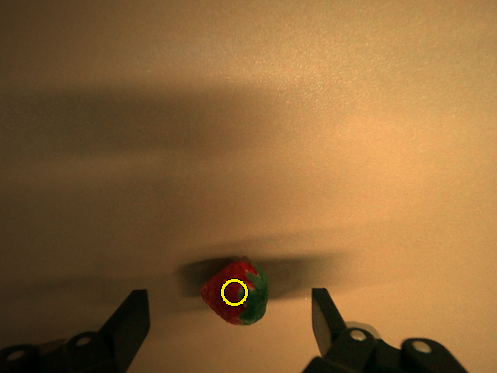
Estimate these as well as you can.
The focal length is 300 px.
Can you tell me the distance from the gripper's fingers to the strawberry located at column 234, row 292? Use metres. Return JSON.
{"result_m": 0.019}
